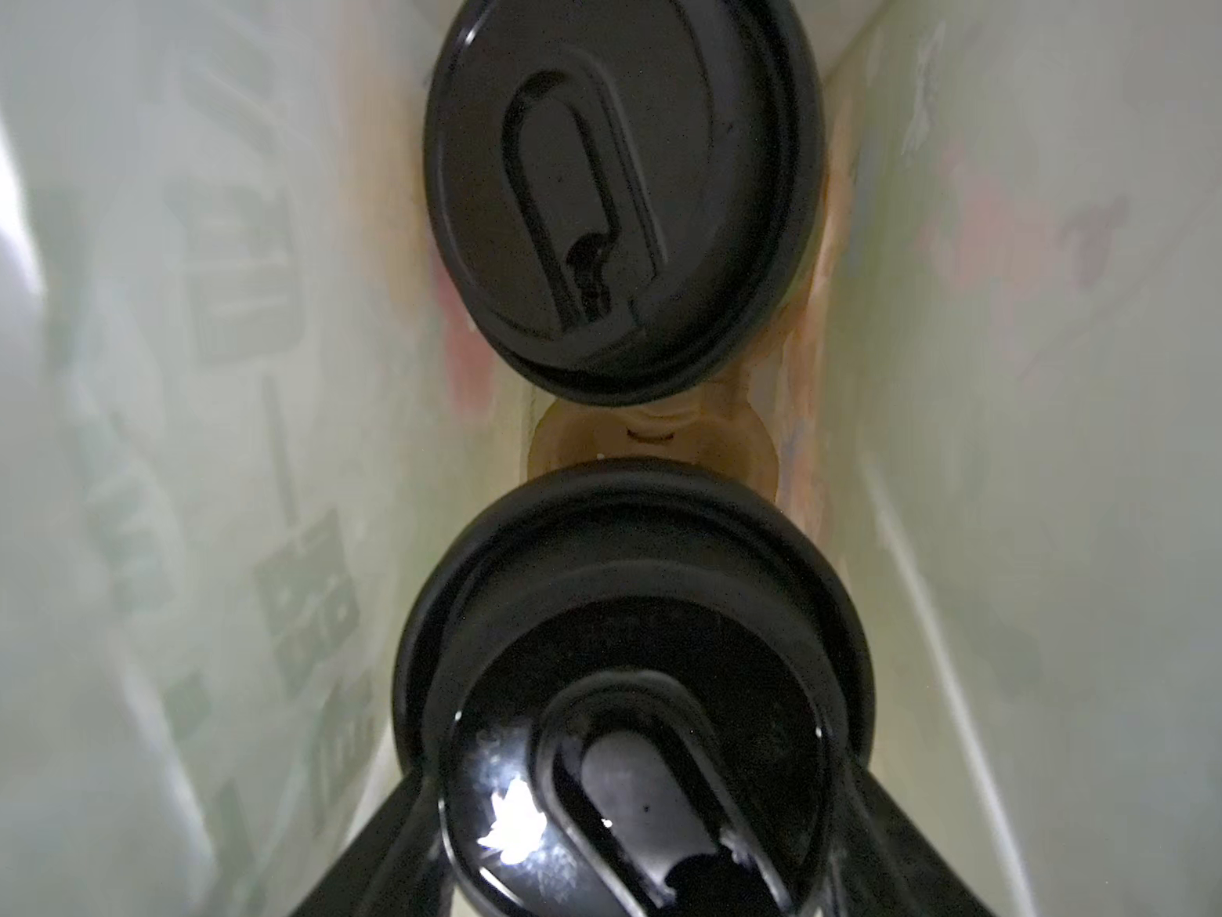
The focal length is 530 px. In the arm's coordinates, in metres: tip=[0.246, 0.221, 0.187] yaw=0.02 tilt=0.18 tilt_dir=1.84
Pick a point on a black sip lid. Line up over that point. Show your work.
Black sip lid: pixel (626, 122)
Where the gripper would land: (629, 765)
Error right in the picture ~ -0.002 m
Error up in the picture ~ 0.102 m
Picture right, in the arm's axes = (cos(yaw), sin(yaw)) = (cos(0.02), sin(0.02)) = (1.000, 0.020)
Picture up, in the arm's axes = (-sin(yaw), cos(yaw)) = (-0.020, 1.000)
Move = error right * picture right + error up * picture up = -0.002 * (1.000, 0.020) + 0.102 * (-0.020, 1.000) = (-0.004, 0.102) m
New position = tip + move = (0.246, 0.221) + (-0.004, 0.102) = (0.242, 0.323) m
Distance to move = sqrt((-0.004)**2 + 0.102**2) = 0.102 m
Lined up before the move (within 0.02 m)? 0.102 >= 0.02, so no
